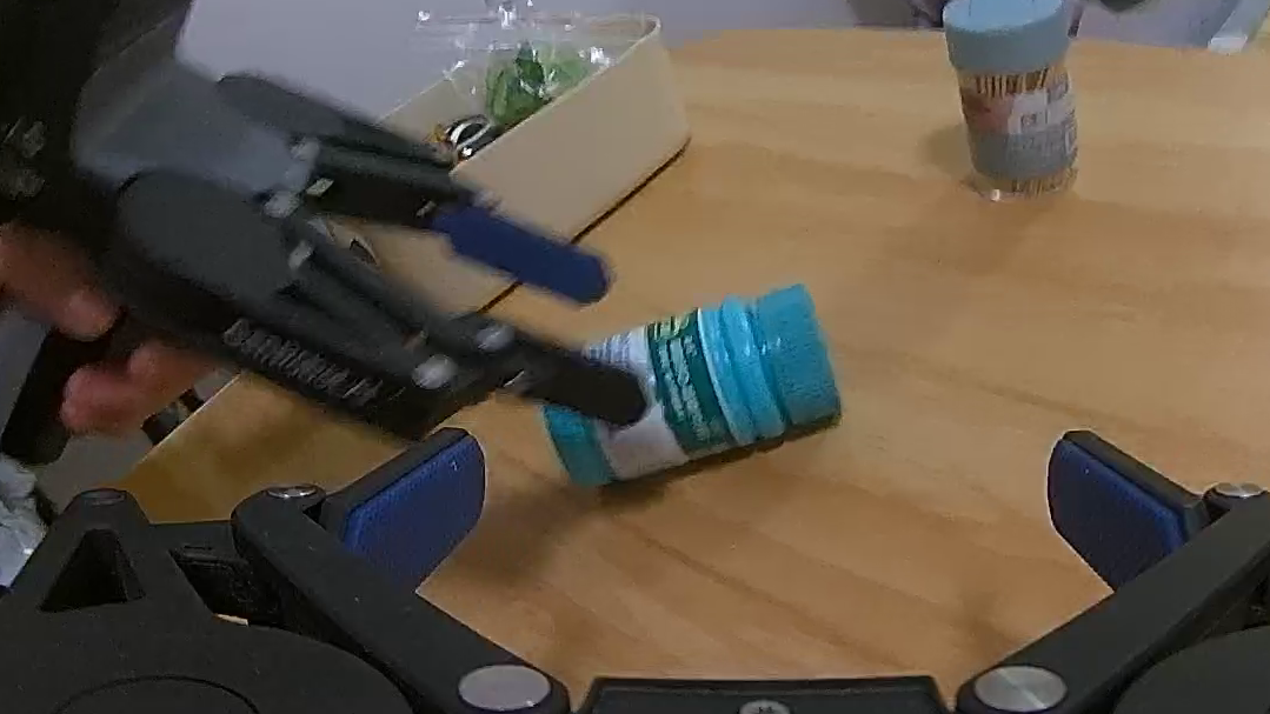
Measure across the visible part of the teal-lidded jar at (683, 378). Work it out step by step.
Real size ≈ 4.4 cm
Edge pixels: (667, 319), (705, 455)
Apparent size = √((705 − 667)² + (455 − 319)²) = 141 px
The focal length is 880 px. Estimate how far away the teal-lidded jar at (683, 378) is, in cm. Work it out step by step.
Distance from the camera = focal length × real size / apparent size = 880 × 4.4 / 141 = 27.5 cm
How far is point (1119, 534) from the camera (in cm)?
10.6
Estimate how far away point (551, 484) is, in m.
0.300
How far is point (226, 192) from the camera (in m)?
0.170
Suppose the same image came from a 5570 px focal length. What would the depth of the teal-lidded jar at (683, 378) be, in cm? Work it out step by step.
Distance from the camera = focal length × real size / apparent size = 5570 × 4.4 / 141 = 173.8 cm
